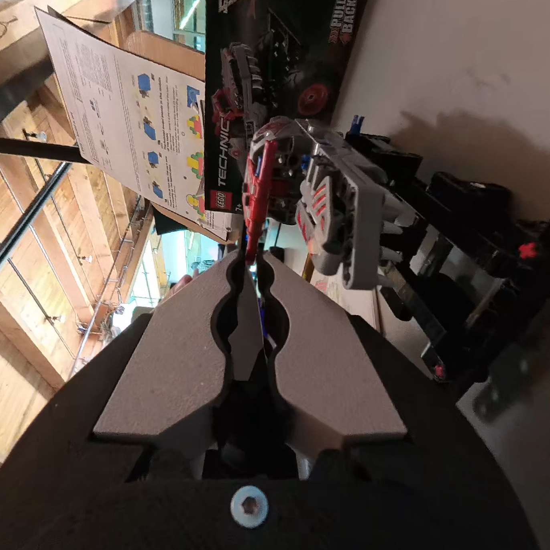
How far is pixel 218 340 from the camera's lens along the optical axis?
0.278ft

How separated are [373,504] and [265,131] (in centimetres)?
14.7

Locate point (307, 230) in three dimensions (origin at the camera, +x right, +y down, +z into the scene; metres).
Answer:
(0.010, -0.015, 0.113)

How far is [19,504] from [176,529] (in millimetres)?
28

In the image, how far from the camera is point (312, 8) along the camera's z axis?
0.29 meters

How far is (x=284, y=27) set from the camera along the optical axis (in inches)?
11.91

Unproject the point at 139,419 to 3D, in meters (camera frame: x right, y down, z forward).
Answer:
(-0.028, 0.030, 0.063)

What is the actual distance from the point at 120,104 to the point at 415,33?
0.53m

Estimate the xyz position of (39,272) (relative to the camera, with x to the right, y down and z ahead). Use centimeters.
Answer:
(-335.5, -2.6, 432.1)

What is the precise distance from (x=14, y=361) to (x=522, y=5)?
5.21 m

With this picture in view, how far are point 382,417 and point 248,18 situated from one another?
34.9 cm

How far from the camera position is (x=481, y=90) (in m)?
0.14

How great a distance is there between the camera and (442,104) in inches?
6.65

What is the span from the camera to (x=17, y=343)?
151.01 inches

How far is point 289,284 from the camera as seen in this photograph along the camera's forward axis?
0.355 feet

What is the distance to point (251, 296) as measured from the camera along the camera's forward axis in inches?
6.57

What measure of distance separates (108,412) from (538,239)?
0.11 meters

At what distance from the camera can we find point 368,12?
0.940ft
